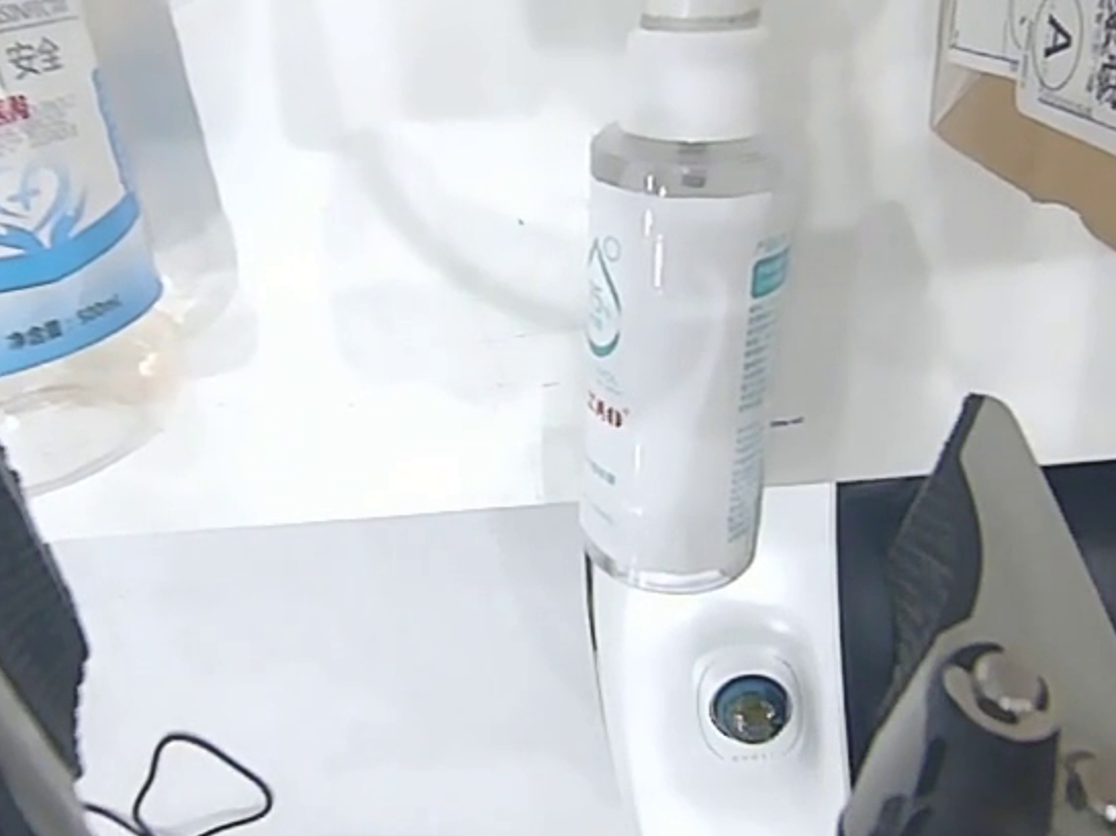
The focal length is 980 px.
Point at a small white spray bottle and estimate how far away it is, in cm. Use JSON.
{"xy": [689, 187], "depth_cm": 17.3}
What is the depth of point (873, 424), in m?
0.232
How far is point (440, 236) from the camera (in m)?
0.218
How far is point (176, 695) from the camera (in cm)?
110.5
